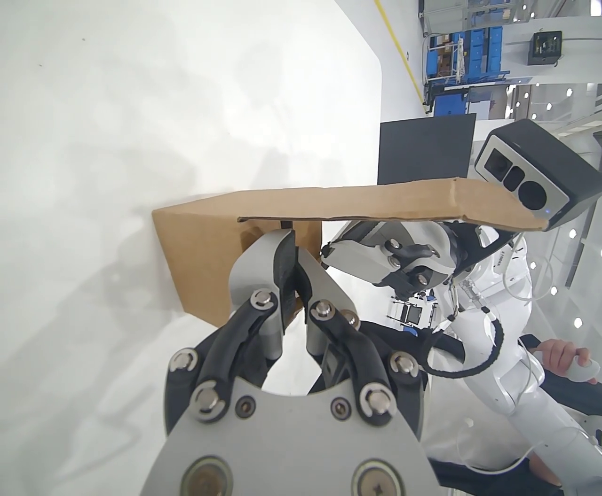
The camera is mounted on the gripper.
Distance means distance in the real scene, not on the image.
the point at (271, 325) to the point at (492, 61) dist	293.6 in
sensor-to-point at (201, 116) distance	6.3 in
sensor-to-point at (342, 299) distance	3.9 in
